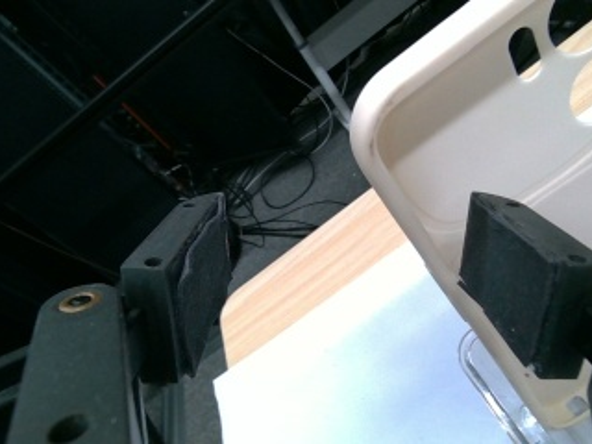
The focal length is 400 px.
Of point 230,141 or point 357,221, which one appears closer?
point 357,221

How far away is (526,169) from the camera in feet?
0.339

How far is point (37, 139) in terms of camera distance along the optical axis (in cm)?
109.4

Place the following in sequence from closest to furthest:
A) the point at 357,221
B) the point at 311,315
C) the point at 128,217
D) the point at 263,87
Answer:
the point at 311,315
the point at 357,221
the point at 128,217
the point at 263,87

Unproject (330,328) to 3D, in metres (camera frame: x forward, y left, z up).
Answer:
(0.270, -0.023, -0.072)

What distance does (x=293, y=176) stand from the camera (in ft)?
5.464

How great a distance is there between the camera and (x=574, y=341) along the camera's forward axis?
7.0 centimetres

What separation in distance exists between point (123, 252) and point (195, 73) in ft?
2.209

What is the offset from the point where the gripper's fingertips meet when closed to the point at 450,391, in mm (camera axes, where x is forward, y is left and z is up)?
(88, -62, -84)

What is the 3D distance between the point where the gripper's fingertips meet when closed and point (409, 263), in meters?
0.166

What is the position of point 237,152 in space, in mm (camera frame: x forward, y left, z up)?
(1711, 243, 292)

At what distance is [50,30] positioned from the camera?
1.384 meters

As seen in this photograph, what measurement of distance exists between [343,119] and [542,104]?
1.586 m

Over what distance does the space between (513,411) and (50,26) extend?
5.484 ft

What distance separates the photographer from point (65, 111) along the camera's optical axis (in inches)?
44.30

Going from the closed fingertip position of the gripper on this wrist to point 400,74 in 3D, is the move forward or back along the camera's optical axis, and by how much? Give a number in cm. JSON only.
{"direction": "back", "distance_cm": 3.3}

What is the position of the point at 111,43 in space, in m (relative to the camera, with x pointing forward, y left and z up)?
(1.399, 0.624, 0.608)

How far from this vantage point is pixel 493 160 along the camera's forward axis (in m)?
0.100

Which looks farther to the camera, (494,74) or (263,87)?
(263,87)

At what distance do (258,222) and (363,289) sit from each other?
135.0 cm

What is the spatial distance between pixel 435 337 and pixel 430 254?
14.6 centimetres

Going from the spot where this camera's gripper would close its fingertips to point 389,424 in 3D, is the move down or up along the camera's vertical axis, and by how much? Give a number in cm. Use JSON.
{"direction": "down", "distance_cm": 10.5}

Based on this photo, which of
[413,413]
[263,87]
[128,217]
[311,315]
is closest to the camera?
[413,413]

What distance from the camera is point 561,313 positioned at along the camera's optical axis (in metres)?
0.068

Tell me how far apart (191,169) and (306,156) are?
1.619 feet

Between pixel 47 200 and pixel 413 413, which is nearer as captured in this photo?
pixel 413 413

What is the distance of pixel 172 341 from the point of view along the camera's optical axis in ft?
0.245
